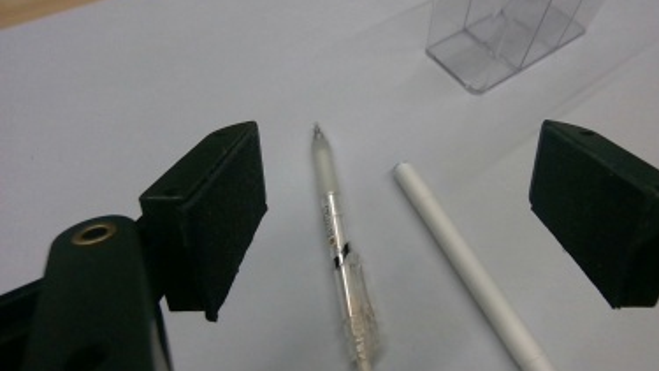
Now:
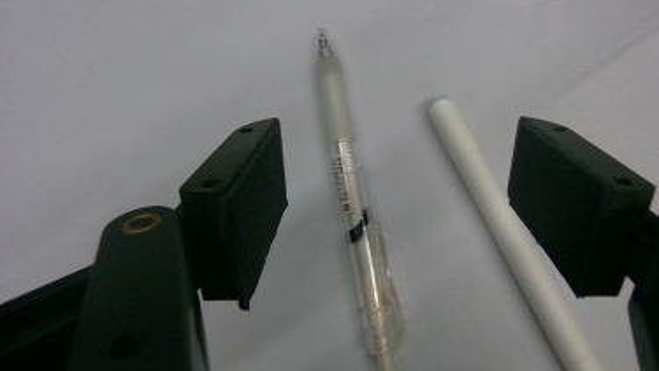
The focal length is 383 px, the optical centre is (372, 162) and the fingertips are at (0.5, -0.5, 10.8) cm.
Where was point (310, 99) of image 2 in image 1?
[307, 170]
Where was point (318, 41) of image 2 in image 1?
[314, 130]
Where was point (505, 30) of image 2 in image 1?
[449, 120]
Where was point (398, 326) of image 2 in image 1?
[376, 338]
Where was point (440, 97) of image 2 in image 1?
[402, 162]
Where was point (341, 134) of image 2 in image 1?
[329, 189]
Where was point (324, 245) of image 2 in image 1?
[313, 276]
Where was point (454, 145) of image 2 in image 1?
[414, 195]
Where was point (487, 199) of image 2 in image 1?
[446, 236]
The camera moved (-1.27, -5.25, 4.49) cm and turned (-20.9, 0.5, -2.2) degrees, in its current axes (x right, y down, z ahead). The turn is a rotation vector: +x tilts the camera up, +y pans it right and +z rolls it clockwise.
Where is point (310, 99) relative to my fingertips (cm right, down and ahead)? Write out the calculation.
In image 1: (307, 170)
Lens distortion: small
With the camera's turn undone = (307, 170) rotated by (20.9, -0.5, 2.2) degrees = (302, 22)
Shift in y = 22 - 99 = -77 px
Pixels from centre = 22 - 162 = -140 px
Depth = (focal length × move down - pixels from centre × move ahead) / shift = (383 × (-5.25) - (-140) × 4.49) / (-77) = (-2010.75 - (-628.6)) / (-77) = -1382.15 / (-77) = 18.0 cm
Right of the camera = (x - centre x) × depth / focal length = (310 - 372) × 18.0 / 383 = -2.9 cm
Down from the camera = (y - centre y) × depth / focal length = (99 - 162) × 18.0 / 383 = -3.0 cm
From the fingertips = (right, down, depth) - fingertips = (-2.9, -3.0, 18.0) - (0.5, -0.5, 10.8) = (-3.4, -2.5, 7.2) cm
Between the fingers? no
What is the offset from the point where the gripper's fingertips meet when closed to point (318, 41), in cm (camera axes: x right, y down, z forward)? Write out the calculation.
In image 1: (314, 130)
Lens distortion: small
With the camera's turn undone = (314, 130) rotated by (20.9, -0.5, 2.2) degrees = (308, -25)
Shift in y = -25 - 41 = -66 px
Pixels from centre = -25 - 162 = -187 px
Depth = (focal length × move down - pixels from centre × move ahead) / shift = (383 × (-5.25) - (-187) × 4.49) / (-66) = (-2010.75 - (-839.63)) / (-66) = -1171.12 / (-66) = 17.7 cm
Right of the camera = (x - centre x) × depth / focal length = (318 - 372) × 17.7 / 383 = -2.5 cm
Down from the camera = (y - centre y) × depth / focal length = (41 - 162) × 17.7 / 383 = -5.6 cm
From the fingertips = (right, down, depth) - fingertips = (-2.5, -5.6, 17.7) - (0.5, -0.5, 10.8) = (-3.0, -5.1, 6.9) cm
Between the fingers? no
